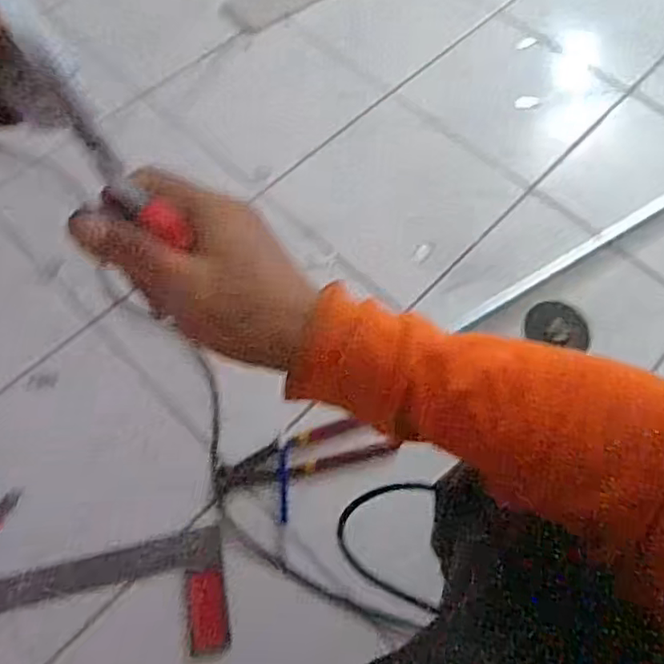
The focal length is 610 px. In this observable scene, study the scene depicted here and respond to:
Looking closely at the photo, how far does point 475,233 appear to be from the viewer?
0.892 metres

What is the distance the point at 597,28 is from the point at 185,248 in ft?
3.488

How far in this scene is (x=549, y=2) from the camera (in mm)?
1063

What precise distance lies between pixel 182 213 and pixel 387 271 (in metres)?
0.598

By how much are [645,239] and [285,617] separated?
0.699 metres

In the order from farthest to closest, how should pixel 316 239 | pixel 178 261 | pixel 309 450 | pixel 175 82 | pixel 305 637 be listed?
pixel 175 82
pixel 316 239
pixel 309 450
pixel 305 637
pixel 178 261

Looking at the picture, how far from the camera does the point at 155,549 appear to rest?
0.753 metres

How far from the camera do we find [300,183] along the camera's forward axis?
95.0cm

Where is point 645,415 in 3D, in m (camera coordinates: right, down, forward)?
(0.157, 0.041, 0.300)

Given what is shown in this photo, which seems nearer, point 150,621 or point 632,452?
point 632,452

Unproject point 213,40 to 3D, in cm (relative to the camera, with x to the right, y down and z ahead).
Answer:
(-24.5, -60.9, 124.8)

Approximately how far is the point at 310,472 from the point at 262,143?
1.751 ft

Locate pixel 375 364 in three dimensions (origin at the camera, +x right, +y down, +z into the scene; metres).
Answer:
(0.022, 0.015, 0.310)

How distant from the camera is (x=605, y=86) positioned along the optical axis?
1.003 m

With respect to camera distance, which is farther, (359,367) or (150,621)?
(150,621)

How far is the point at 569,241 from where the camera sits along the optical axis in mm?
850

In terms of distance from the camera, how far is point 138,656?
0.701 m

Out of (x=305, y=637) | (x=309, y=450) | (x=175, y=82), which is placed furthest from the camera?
(x=175, y=82)

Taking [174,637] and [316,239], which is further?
[316,239]

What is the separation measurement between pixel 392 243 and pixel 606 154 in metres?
0.398

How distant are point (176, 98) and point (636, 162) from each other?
0.770 m

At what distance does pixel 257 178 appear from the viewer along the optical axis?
948 millimetres

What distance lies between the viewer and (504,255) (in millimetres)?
859
